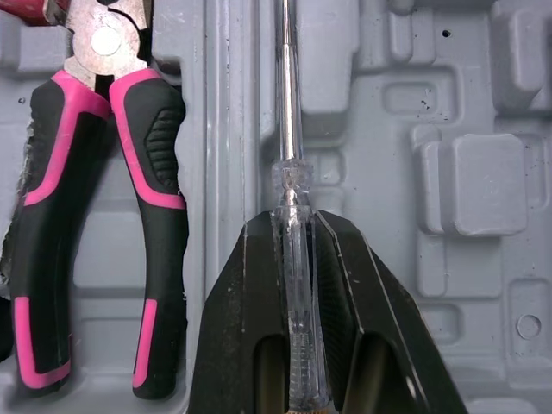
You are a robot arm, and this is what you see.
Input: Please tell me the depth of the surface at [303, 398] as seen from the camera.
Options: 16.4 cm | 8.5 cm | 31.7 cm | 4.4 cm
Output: 8.5 cm
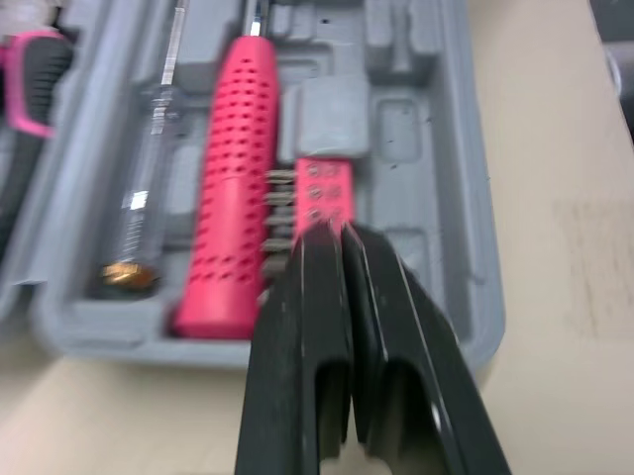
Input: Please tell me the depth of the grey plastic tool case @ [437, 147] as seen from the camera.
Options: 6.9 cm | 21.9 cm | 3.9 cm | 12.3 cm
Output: 12.3 cm
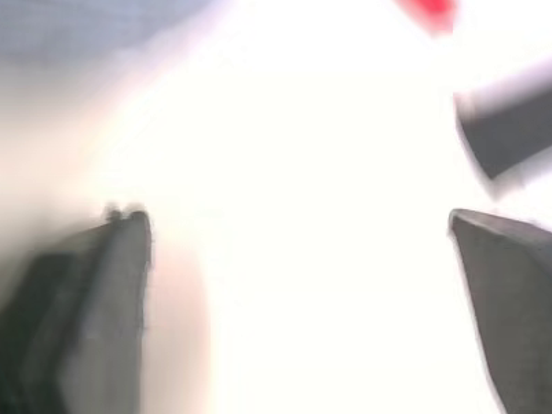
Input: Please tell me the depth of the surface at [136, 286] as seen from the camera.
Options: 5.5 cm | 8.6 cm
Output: 8.6 cm
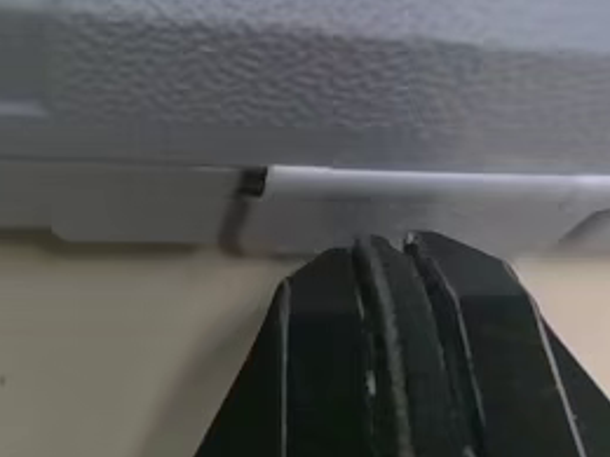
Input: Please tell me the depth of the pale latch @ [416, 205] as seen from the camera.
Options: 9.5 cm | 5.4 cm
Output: 9.5 cm
